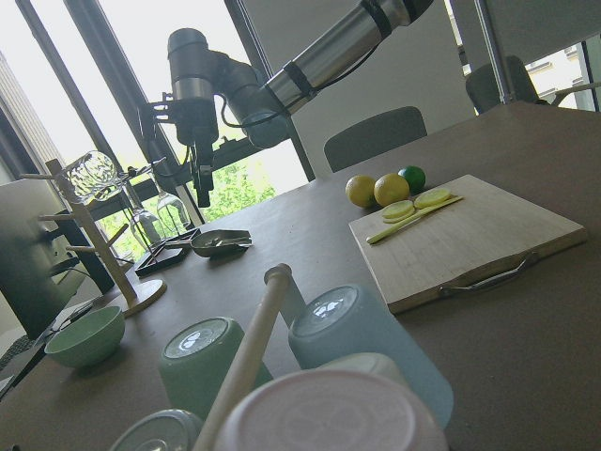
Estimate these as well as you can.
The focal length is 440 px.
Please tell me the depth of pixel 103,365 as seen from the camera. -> In this image, the depth of pixel 103,365 is roughly 72.9 centimetres.
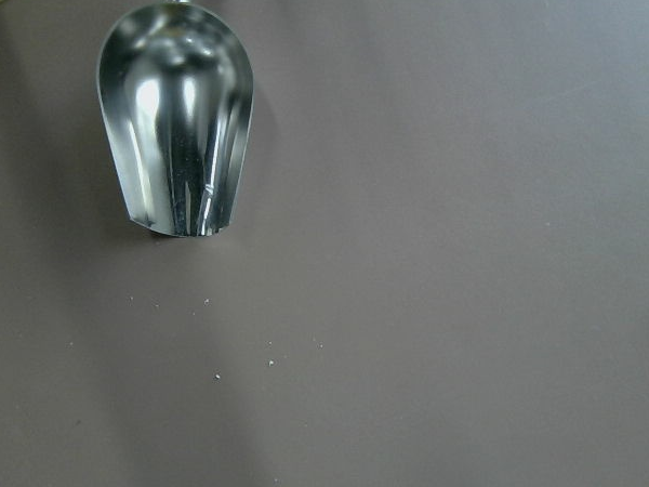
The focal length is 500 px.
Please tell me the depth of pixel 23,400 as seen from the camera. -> In this image, the depth of pixel 23,400 is roughly 36.0 centimetres.
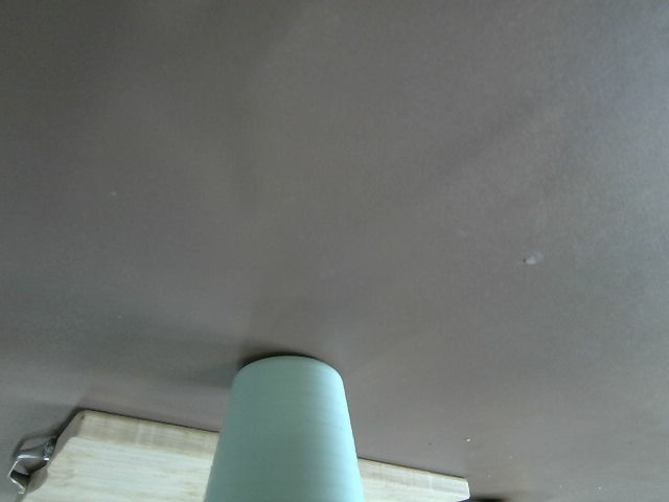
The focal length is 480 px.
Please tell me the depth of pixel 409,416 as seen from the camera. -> In this image, the depth of pixel 409,416 is roughly 31.5 centimetres.
